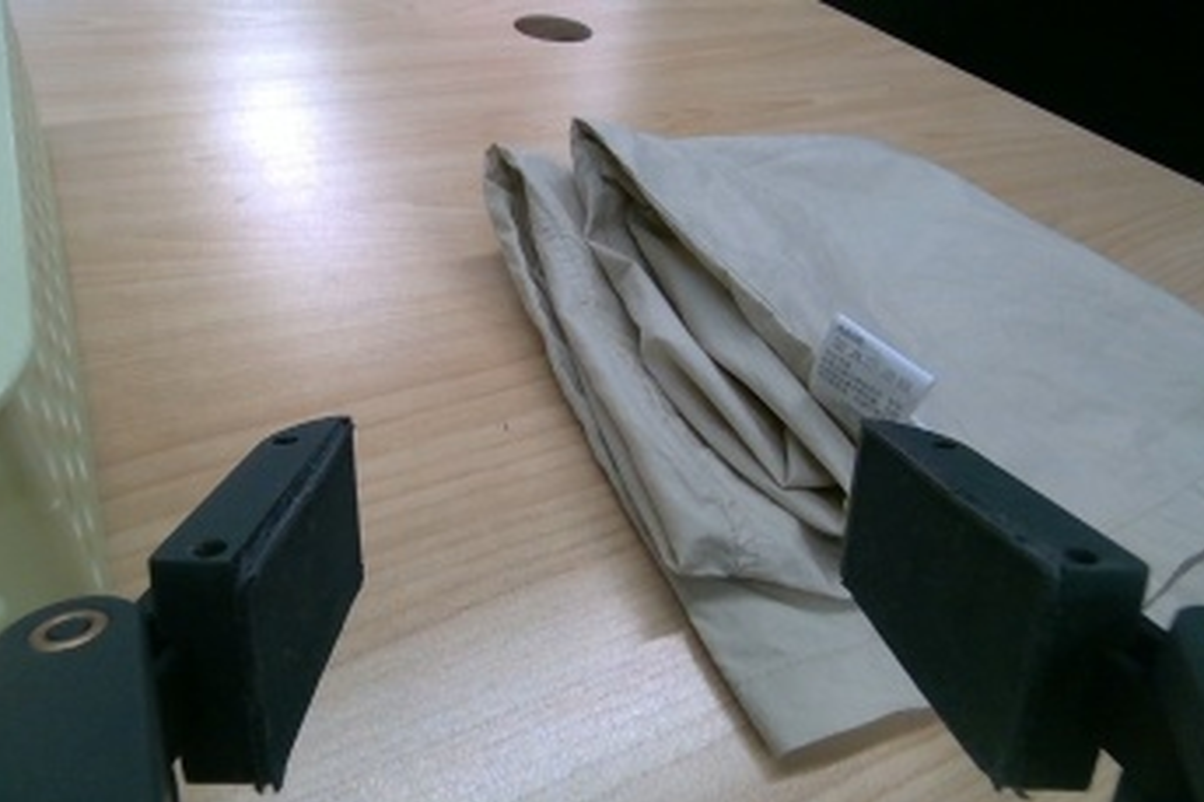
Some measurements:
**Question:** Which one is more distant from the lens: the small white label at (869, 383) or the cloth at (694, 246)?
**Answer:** the cloth

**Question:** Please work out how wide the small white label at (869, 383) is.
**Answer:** ~2.3 centimeters

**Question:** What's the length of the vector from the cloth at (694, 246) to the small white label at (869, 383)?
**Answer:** ~6.9 centimeters

